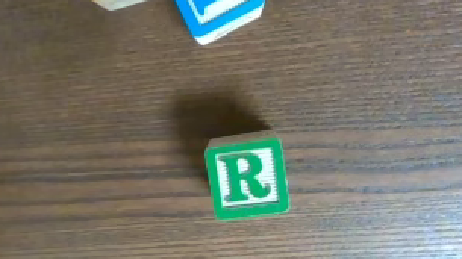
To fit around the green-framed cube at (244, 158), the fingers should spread 1.2 inches.
